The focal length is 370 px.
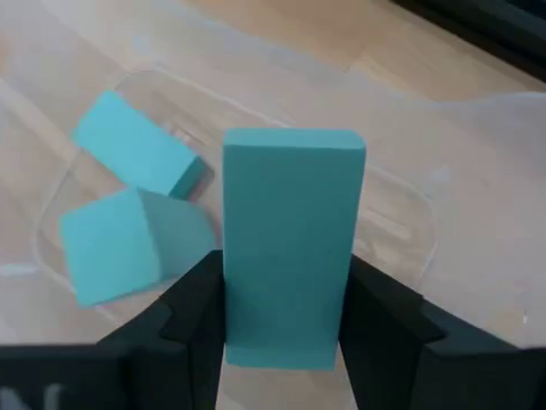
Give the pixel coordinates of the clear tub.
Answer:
(395, 246)

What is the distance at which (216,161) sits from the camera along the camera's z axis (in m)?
0.168

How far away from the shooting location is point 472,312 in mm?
145

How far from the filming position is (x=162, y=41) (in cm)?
17.8

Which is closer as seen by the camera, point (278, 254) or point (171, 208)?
point (278, 254)

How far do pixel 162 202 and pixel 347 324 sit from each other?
0.079 m

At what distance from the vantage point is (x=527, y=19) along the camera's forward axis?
0.146 metres

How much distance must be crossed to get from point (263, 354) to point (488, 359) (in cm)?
6.3

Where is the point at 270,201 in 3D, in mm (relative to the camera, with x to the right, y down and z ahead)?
(-1, -1, 82)

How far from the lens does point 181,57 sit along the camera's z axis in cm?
17.6

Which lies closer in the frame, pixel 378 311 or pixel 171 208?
pixel 378 311

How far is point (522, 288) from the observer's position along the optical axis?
144 mm

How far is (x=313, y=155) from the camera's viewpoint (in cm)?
7.9

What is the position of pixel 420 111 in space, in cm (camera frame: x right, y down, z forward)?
(6.1, -3.9, 15.8)

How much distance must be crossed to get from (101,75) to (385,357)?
0.182 m

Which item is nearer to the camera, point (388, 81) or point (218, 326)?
point (218, 326)

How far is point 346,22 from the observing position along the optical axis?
0.549 feet
